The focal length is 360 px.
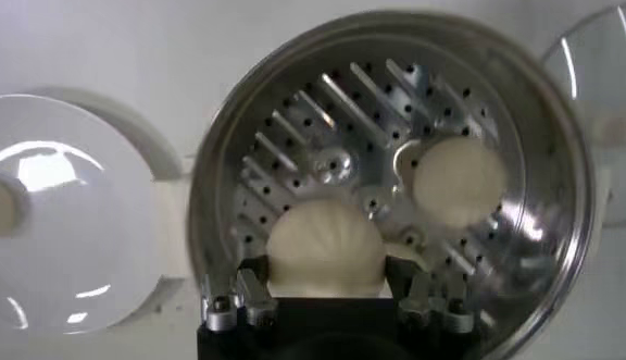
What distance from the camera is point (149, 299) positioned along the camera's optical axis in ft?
1.641

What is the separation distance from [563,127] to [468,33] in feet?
0.318

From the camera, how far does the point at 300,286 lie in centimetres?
20.8

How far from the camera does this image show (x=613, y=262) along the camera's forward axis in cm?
51.9

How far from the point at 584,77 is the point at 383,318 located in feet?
1.562

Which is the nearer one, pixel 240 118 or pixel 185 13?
pixel 240 118

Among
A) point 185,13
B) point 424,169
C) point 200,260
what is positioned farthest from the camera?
point 185,13

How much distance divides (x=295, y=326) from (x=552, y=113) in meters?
0.232

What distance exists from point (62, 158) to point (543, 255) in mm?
540

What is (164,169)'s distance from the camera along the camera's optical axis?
18.04 inches

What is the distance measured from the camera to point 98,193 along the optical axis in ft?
1.503

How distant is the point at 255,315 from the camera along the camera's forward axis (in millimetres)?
144

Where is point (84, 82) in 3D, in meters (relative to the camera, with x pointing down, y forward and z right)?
(-0.119, 0.429, -0.280)

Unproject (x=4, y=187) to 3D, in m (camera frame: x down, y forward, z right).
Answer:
(0.010, 0.450, -0.396)

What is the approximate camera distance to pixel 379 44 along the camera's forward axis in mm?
289

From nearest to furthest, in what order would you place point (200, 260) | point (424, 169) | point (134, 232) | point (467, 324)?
point (467, 324) < point (200, 260) < point (424, 169) < point (134, 232)

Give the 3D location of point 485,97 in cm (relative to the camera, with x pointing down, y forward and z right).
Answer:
(-7.1, 30.7, 14.9)

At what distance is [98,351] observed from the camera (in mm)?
516

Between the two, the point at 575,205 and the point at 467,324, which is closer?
the point at 467,324

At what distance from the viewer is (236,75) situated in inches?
17.14

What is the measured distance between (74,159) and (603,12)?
684 mm

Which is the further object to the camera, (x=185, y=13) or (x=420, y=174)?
(x=185, y=13)

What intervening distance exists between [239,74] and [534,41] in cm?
36.8
